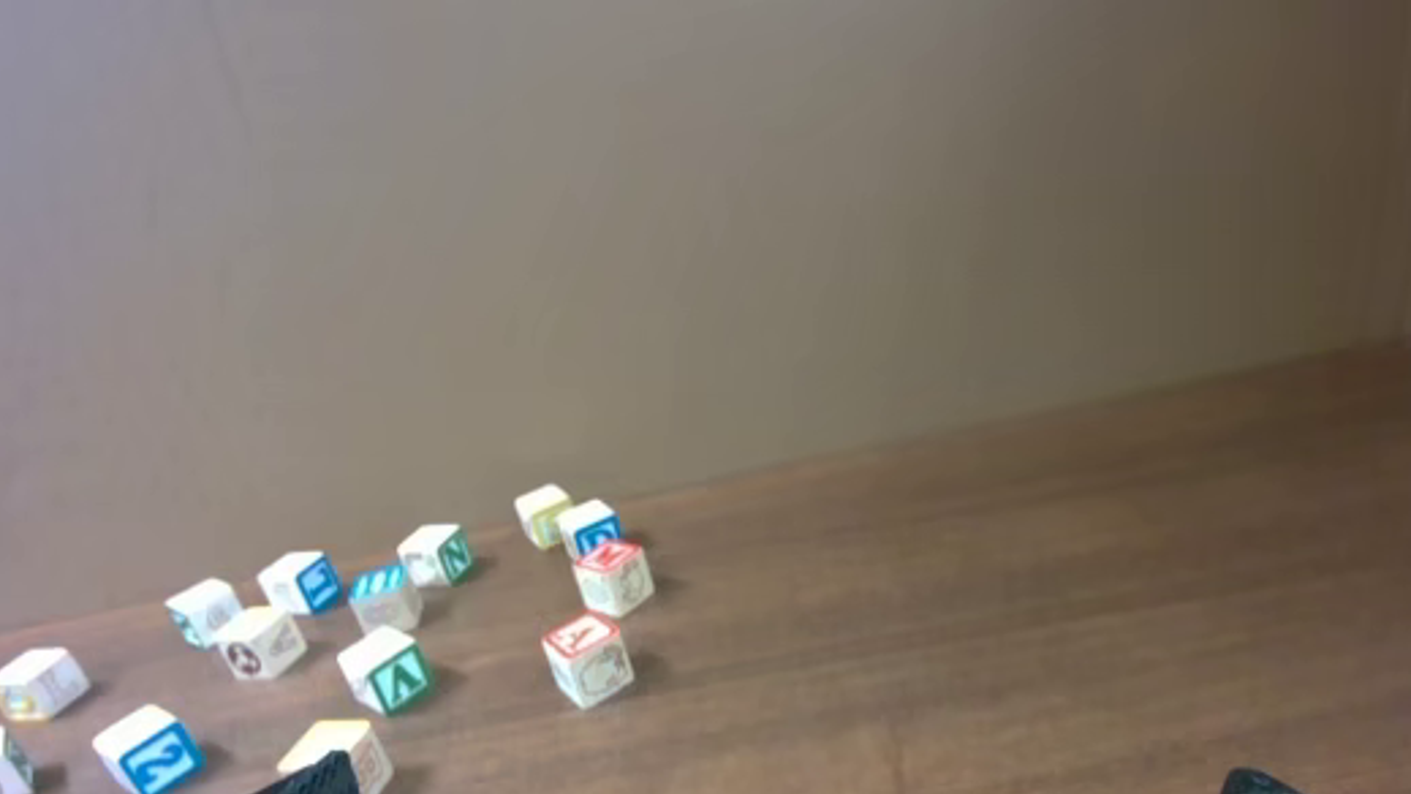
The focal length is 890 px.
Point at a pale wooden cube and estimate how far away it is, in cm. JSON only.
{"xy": [259, 643], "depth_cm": 50.0}
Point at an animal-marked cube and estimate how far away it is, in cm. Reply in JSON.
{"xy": [150, 751], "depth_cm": 42.3}
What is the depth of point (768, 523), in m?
0.568
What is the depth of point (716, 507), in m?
0.602
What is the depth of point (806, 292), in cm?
59.2
